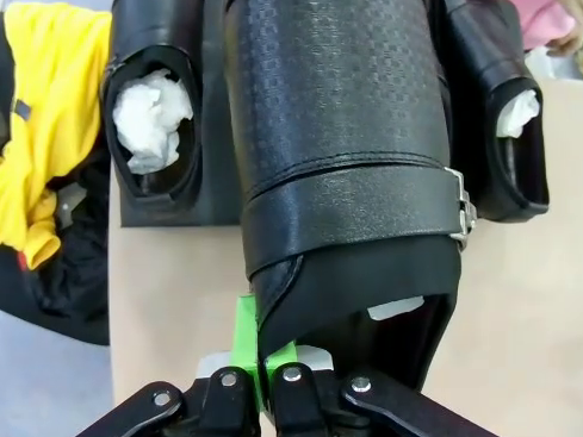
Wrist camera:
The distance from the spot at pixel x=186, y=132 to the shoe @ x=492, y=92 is 264 millimetres.
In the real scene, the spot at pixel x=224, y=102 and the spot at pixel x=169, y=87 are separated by 80 millimetres, point to point.
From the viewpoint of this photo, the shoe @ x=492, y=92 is 336 millimetres away.
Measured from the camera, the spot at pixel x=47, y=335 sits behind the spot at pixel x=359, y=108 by 1102 millimetres.
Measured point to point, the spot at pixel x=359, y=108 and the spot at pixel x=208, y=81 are 304 millimetres apart.
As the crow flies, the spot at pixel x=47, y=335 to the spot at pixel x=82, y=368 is 162 millimetres.
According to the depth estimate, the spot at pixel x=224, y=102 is 391 millimetres from the camera.
